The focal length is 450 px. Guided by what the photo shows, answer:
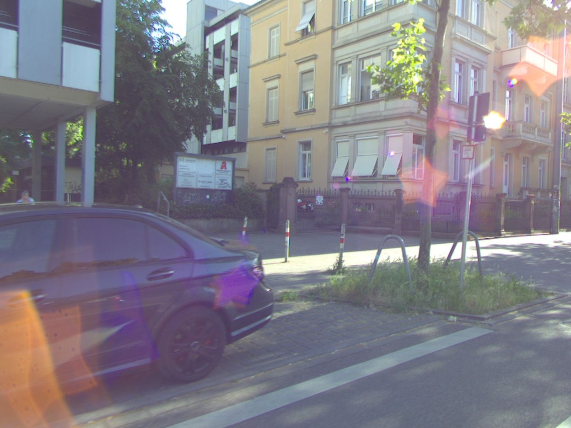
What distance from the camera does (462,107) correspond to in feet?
74.7

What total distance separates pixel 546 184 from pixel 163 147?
26200mm

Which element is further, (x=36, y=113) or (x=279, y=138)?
(x=279, y=138)

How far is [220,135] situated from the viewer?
166 ft

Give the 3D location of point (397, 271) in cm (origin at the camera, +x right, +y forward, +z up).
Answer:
(185, 748, -91)

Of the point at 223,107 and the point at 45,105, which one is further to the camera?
the point at 223,107

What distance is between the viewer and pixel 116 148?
80.3ft

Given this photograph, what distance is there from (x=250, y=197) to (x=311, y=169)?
338 inches

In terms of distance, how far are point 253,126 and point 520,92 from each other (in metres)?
17.6

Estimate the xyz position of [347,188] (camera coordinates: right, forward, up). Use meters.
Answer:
(2.73, 19.65, 1.07)

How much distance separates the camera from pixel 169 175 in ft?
57.2

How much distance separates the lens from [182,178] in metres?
16.3

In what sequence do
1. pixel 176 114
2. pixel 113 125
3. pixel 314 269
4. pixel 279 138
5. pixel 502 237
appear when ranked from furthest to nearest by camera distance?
pixel 279 138
pixel 176 114
pixel 113 125
pixel 502 237
pixel 314 269

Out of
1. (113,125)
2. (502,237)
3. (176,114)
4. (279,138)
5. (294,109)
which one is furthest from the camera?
(279,138)

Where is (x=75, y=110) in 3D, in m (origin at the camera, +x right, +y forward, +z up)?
(-7.94, 17.33, 3.78)

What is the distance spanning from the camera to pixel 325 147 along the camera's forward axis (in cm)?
2464

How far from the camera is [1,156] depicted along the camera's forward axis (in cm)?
3457

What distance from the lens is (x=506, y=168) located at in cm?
2769

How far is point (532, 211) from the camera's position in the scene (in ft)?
70.2

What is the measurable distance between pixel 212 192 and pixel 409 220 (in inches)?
325

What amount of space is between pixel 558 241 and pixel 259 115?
20521mm

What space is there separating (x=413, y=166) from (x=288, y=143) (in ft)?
28.8
